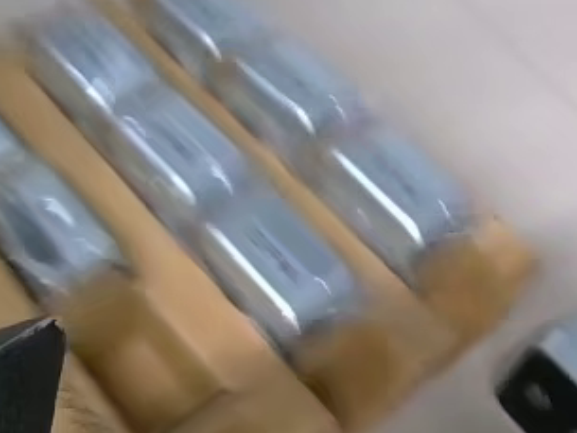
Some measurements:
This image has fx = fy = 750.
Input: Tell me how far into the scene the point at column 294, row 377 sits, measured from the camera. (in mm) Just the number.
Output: 204
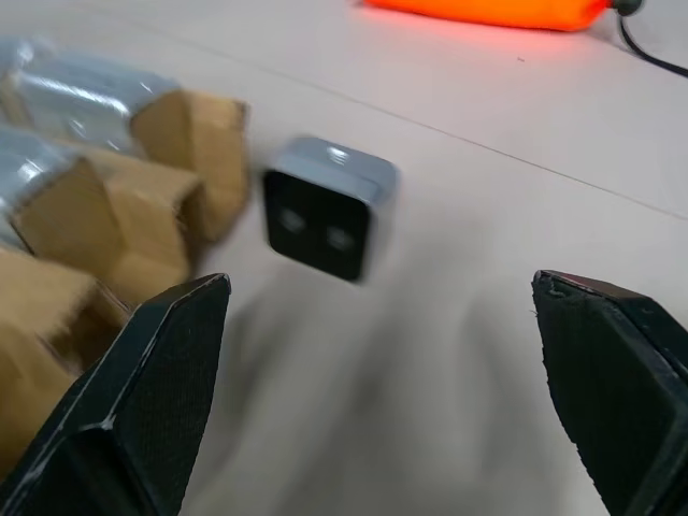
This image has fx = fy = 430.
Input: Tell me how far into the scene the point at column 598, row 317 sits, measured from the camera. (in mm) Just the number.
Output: 72
